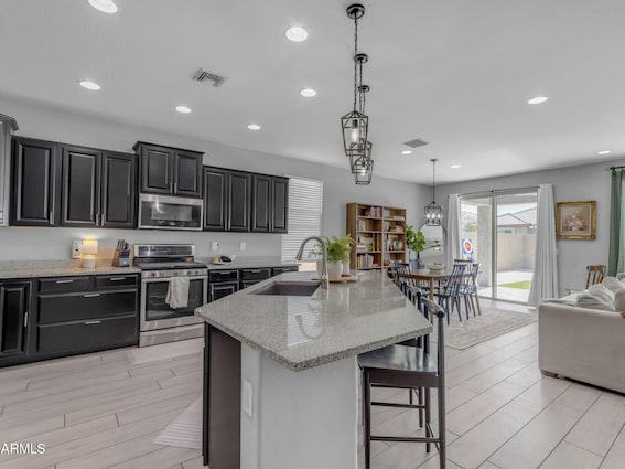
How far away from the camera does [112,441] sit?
2.12 meters

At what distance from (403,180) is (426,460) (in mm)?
6476

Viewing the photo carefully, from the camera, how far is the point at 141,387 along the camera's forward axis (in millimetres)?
2866

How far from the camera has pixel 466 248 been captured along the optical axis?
7655 millimetres

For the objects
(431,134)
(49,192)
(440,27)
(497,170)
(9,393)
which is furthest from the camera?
(497,170)

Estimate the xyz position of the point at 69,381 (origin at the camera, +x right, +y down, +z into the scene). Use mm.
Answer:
(-2148, 1300, 2977)

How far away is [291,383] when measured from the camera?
3.94 feet

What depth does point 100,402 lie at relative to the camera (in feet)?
8.55

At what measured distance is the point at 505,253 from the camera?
23.1 feet

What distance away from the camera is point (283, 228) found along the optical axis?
5.35 meters

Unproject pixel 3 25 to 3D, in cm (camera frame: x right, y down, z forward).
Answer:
(-211, -143, 231)

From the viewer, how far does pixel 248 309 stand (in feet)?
5.63

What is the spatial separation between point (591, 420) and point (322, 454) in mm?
2326

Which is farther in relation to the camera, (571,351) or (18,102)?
(18,102)

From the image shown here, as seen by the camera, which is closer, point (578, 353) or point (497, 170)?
point (578, 353)

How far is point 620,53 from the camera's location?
8.02 ft

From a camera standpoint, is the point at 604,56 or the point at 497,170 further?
the point at 497,170

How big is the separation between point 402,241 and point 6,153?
6.43m

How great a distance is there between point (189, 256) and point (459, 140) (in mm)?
4135

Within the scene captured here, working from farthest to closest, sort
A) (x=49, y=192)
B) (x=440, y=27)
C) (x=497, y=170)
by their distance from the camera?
(x=497, y=170) → (x=49, y=192) → (x=440, y=27)

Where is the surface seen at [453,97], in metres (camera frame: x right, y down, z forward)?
(1.42, -1.37, 3.29)

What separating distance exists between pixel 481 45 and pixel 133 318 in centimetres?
429

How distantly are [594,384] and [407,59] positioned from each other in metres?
3.23
